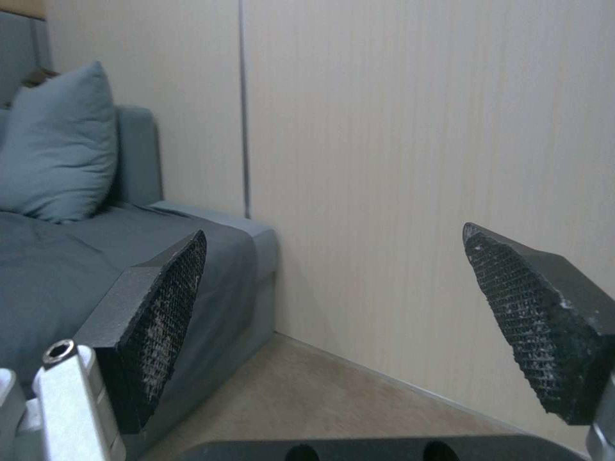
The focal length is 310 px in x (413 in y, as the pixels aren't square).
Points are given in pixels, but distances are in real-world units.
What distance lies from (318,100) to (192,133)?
405 millimetres

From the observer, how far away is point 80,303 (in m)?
0.554

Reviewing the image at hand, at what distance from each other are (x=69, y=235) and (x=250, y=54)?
0.572 metres

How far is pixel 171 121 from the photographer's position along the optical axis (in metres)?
0.925

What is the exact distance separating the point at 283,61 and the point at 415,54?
29.2 cm

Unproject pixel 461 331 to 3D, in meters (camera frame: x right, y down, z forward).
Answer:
(0.373, 0.179, 0.746)

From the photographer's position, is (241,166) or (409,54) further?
(241,166)

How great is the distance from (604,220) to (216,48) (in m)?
0.871

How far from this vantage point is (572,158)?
550 mm

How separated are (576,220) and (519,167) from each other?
4.96 inches

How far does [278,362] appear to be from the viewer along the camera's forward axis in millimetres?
915

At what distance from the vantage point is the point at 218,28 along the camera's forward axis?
30.31 inches

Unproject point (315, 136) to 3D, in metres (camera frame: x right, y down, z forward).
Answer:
(0.021, -0.173, 0.743)

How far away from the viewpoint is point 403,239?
734 mm

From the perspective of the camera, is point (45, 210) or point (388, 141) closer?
point (388, 141)

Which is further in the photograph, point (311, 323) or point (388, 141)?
point (311, 323)

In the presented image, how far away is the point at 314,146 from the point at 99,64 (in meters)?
0.739

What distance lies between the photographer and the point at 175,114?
91.3 centimetres

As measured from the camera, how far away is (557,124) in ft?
1.783

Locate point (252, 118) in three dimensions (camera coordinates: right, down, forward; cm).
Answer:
(-14.0, -22.1, 80.1)

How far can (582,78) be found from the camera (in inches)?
20.09
